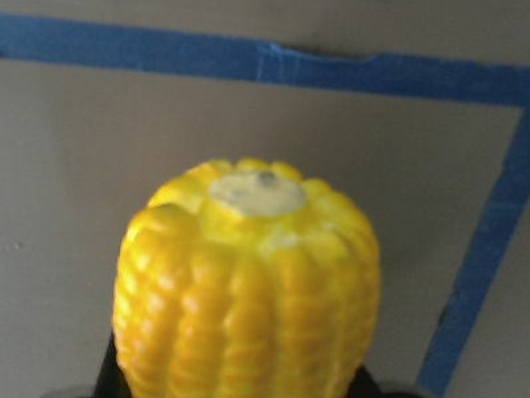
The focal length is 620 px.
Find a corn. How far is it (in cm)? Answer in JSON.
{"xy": [248, 281], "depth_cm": 10.2}
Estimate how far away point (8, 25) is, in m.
0.127
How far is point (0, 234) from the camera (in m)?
0.150
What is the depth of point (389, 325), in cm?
16.6
